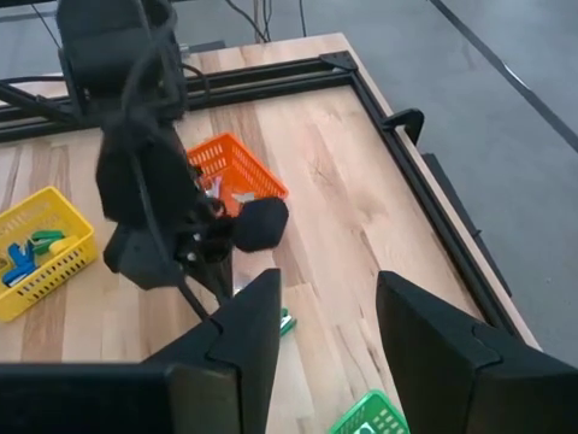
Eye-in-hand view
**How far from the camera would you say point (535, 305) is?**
roughly 1373 mm

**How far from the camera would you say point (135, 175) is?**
roughly 256 mm

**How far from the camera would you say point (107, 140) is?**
roughly 247 mm

